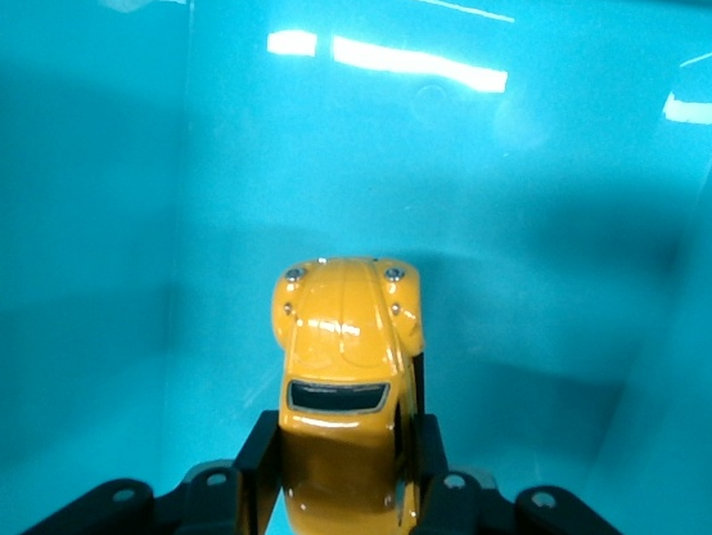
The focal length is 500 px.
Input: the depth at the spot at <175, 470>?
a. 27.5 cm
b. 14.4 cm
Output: a. 27.5 cm
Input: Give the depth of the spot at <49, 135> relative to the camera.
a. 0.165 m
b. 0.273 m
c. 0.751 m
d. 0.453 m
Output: a. 0.165 m
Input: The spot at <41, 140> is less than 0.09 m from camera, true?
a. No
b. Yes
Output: a. No
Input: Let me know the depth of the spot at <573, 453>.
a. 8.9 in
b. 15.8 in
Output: a. 8.9 in
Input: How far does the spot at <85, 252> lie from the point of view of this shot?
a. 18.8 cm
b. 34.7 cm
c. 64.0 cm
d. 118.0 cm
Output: a. 18.8 cm
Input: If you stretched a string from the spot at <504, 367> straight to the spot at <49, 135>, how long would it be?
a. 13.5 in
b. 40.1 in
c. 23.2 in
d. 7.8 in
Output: d. 7.8 in
